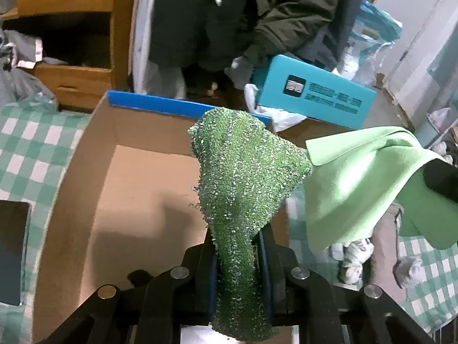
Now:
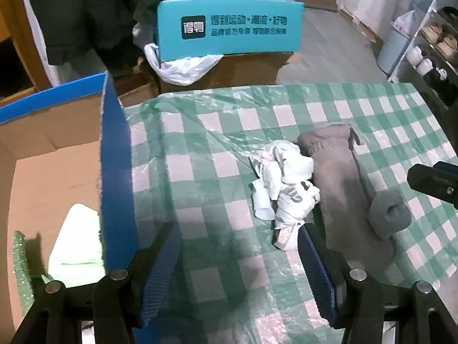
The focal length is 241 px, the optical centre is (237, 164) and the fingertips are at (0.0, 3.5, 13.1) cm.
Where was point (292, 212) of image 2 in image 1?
[358, 257]
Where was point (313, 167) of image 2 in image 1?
[373, 230]
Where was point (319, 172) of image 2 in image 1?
[376, 234]
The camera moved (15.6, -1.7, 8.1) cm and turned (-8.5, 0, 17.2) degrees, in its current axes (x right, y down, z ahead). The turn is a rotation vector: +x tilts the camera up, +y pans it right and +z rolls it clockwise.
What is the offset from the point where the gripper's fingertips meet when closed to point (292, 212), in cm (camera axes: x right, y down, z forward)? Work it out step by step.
Match in image 1: (358, 257)
Lens distortion: too large to triangulate
Depth by eye ≈ 25.0 cm
Right of the camera ≈ 5.9 cm
Down from the camera ≈ 5.1 cm
Offset = (right, down, depth) − fingertips = (5.9, 5.1, 25.0) − (0.0, 3.5, 13.1) = (5.9, 1.6, 11.9) cm
Between the fingers? no
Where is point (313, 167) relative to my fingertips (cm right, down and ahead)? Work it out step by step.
Match in image 1: (373, 230)
Lens distortion: too large to triangulate
Depth by eye ≈ 28.5 cm
Right of the camera ≈ 9.4 cm
Down from the camera ≈ 0.3 cm
Offset = (right, down, depth) − fingertips = (9.4, 0.3, 28.5) − (0.0, 3.5, 13.1) = (9.4, -3.2, 15.4) cm
Between the fingers? no
